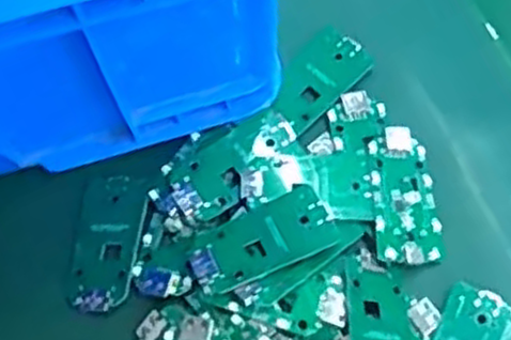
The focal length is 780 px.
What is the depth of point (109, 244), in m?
0.357
